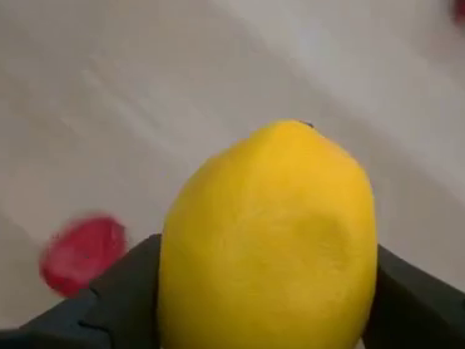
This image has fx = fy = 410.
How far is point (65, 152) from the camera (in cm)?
18.5
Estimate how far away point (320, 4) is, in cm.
20.5
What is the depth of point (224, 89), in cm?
19.5
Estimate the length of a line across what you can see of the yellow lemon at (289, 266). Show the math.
Actual size ≈ 4.5 cm
Endpoints: (160, 260), (375, 270)
Size in pixels = sqrt((375 - 160)^2 + (270 - 260)^2) = 215 px
